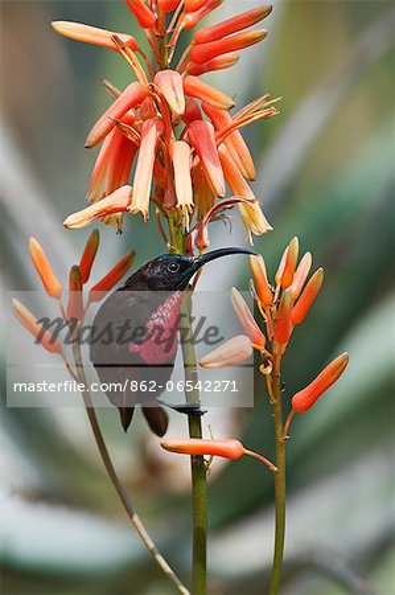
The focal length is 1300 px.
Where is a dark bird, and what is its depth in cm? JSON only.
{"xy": [144, 333], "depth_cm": 56.3}
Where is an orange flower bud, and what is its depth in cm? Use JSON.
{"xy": [214, 450], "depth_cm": 52.6}
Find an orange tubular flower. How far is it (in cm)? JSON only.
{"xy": [145, 167], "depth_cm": 53.8}
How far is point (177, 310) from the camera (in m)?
0.554
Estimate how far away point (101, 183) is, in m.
0.582
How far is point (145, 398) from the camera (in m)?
0.590
